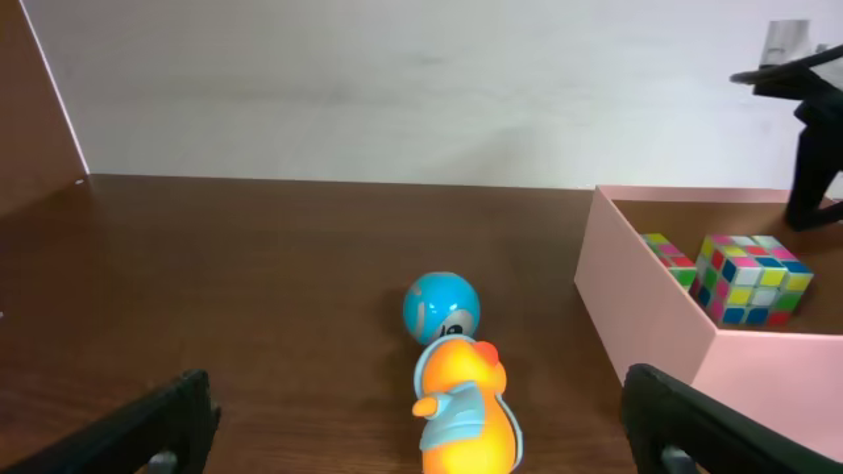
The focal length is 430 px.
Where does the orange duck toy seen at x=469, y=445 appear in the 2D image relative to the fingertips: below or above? In the 2D image, the orange duck toy seen at x=469, y=445 is below the fingertips.
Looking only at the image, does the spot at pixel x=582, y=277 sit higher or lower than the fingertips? The spot at pixel x=582, y=277 is higher in the image.
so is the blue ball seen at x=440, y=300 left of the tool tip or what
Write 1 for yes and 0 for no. 0
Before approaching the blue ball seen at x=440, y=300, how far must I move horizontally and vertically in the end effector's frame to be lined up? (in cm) It's 1.3 cm right and 10.8 cm down.
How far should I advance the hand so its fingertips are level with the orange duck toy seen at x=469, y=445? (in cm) 8.0 cm or so.
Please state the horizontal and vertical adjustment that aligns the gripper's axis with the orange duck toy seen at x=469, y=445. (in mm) It's 25 mm right and 122 mm down.
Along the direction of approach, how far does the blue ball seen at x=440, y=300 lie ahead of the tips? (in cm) Approx. 19.1 cm.
